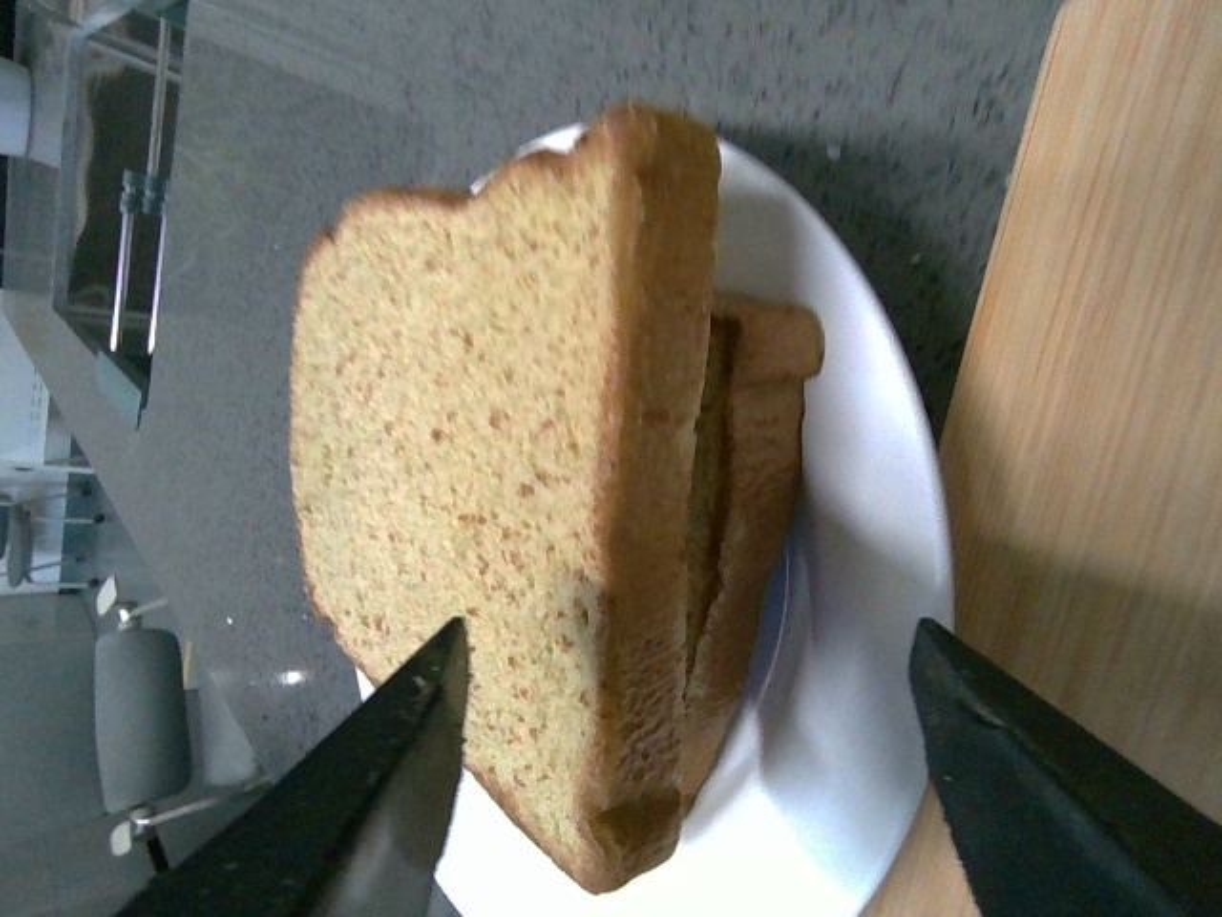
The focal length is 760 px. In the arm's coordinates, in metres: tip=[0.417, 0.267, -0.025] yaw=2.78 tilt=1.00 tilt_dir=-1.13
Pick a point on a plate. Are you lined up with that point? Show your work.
Plate: at (795, 826)
Where the gripper would land if it went straight down: (694, 635)
Offset right in the image ≈ -0.009 m (measured parallel to the ground, though from here the point appears right of the landing spot)
Offset up in the image ≈ -0.035 m
Image right, in the arm's axes = (cos(yaw), sin(yaw)) = (cos(2.78), sin(2.78)) = (-0.935, 0.354)
Image up, in the arm's axes = (-sin(yaw), cos(yaw)) = (-0.354, -0.935)
Move = offset right · image right + offset up · image up = -0.009 · (-0.935, 0.354) + (-0.035) · (-0.354, -0.935) = (0.021, 0.030) m
Goal = tip + move = (0.417, 0.267) + (0.021, 0.030) = (0.438, 0.297) m
Distance to move = √(0.021² + 0.030²) = 0.037 m
Lined up (within 0.02 m)? 0.037 ≥ 0.02, so no
